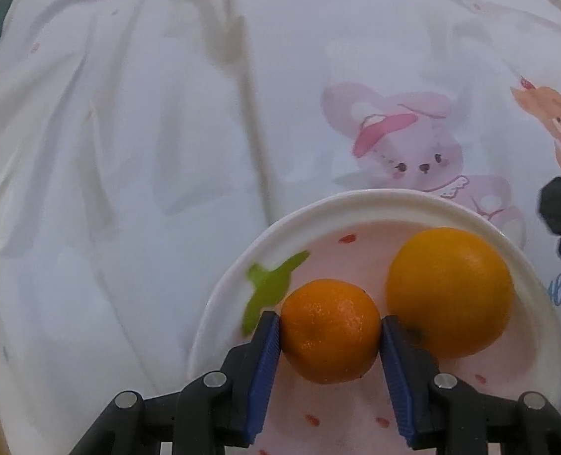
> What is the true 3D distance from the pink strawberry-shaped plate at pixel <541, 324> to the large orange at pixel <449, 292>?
8.4 centimetres
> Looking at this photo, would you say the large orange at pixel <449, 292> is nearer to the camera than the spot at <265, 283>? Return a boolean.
true
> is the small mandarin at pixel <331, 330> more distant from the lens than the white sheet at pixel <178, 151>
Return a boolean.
false
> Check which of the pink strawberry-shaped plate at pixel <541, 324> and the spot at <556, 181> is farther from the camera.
the pink strawberry-shaped plate at pixel <541, 324>
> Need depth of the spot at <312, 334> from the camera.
10.4 centimetres
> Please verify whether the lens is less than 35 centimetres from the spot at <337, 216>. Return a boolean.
true
